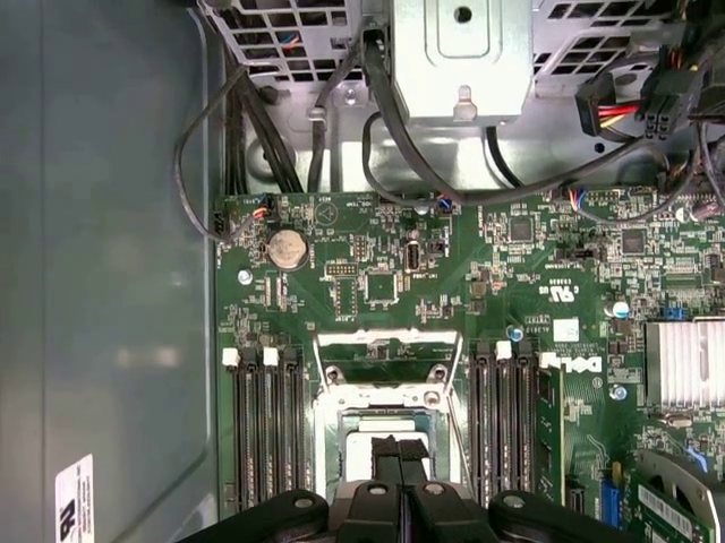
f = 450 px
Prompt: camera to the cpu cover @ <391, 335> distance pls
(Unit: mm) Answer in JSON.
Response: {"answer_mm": 236}

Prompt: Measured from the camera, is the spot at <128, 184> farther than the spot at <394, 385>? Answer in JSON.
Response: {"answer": false}

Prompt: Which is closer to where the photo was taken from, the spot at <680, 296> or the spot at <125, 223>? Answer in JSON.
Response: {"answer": "spot at <125, 223>"}

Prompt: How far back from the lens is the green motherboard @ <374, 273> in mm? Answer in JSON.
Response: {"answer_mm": 237}

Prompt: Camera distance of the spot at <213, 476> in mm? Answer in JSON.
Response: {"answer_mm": 236}

